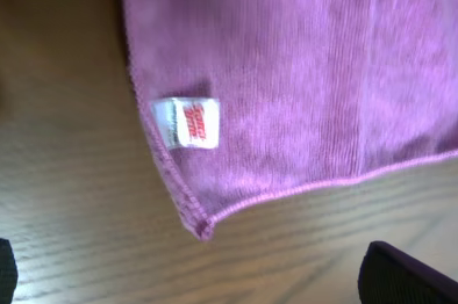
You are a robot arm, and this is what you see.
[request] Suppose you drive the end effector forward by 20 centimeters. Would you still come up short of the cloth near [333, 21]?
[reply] no
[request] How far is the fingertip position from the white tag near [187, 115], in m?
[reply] about 0.079 meters
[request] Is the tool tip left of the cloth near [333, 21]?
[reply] yes
